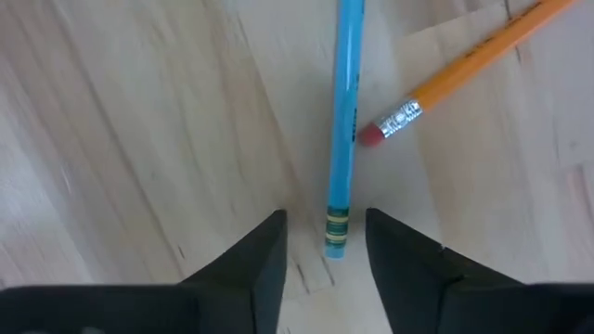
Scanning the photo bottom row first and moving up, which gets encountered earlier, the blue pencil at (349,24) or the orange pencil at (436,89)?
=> the orange pencil
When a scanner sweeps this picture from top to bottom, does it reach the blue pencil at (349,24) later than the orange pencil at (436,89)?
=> no
